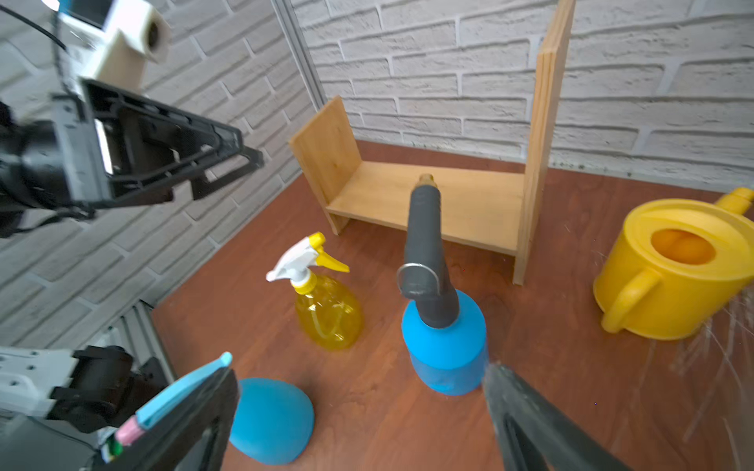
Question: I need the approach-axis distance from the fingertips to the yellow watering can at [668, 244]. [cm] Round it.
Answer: Roughly 18cm.

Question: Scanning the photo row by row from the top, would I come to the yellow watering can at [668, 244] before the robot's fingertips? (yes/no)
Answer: Yes.

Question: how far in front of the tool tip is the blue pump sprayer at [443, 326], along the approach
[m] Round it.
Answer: Roughly 0.14m.

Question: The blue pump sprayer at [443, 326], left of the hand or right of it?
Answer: Right.

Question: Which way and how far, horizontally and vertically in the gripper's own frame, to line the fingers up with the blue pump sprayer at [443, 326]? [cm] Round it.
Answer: 8cm right and 12cm down.

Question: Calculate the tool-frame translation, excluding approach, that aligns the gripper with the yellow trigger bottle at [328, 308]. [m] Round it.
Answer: 0.05m left and 0.17m down.

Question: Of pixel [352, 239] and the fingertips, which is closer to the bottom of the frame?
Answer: The fingertips.

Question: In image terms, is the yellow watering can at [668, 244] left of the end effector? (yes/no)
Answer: No.

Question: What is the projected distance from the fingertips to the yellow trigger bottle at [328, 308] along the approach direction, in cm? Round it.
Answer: Roughly 23cm.

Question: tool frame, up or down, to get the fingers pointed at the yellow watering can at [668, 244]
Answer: Down.

